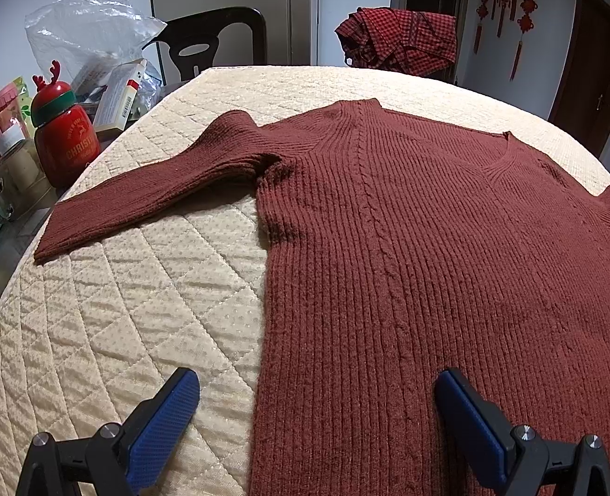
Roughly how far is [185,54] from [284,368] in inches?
33.56

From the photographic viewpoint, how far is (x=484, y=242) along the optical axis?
0.152m

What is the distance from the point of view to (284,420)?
9.1 cm

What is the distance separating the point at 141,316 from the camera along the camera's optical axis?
0.130 metres

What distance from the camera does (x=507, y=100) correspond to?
6.219 feet

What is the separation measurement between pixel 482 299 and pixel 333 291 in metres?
0.077

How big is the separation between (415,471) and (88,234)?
0.240m

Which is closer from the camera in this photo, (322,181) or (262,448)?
(262,448)

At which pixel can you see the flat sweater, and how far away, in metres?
(412, 268), 0.136 metres

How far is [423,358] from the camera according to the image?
0.105 m

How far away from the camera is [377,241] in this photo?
0.150 m

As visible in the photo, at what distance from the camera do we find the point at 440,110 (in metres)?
0.350

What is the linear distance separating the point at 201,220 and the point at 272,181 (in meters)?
0.053

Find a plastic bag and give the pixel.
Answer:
(86, 31)

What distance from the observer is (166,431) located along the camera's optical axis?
73 millimetres

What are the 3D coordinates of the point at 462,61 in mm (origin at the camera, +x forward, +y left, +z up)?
(2468, -1766, 2256)

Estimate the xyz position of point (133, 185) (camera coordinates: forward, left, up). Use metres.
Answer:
(0.204, 0.141, 0.055)

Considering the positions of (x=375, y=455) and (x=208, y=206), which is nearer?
(x=375, y=455)

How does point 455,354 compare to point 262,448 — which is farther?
point 455,354
